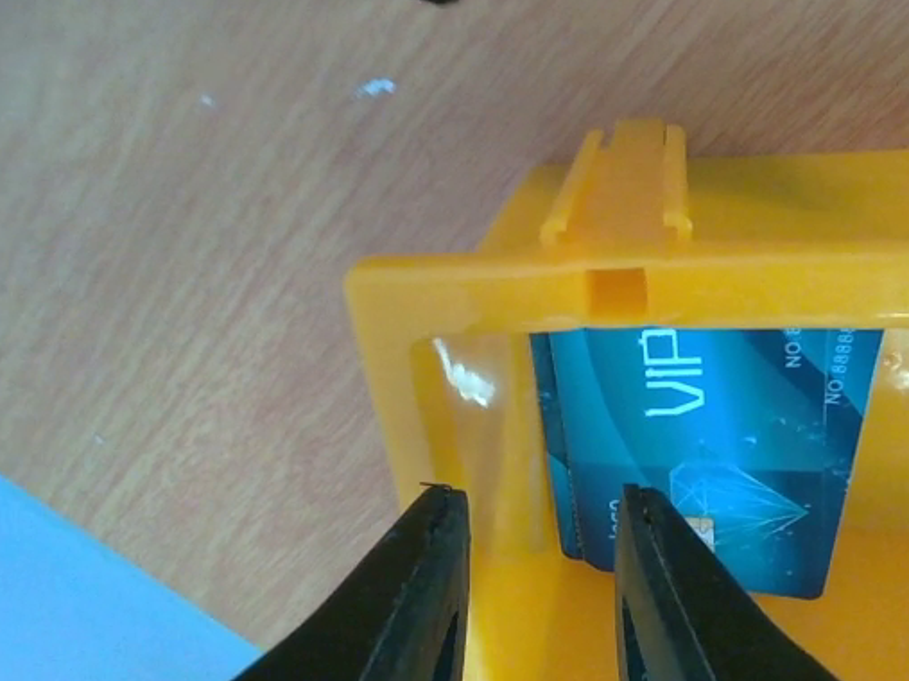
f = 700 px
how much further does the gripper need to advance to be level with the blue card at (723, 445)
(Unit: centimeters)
Approximately 4.6 cm.
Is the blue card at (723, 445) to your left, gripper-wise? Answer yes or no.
no
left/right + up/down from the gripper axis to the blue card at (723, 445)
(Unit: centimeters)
To center the blue card at (723, 445) on the tool axis, the gripper moves 3.8 cm to the right and 2.4 cm down.
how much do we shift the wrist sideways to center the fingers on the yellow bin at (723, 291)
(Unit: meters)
For the yellow bin at (723, 291): 0.021 m to the right.
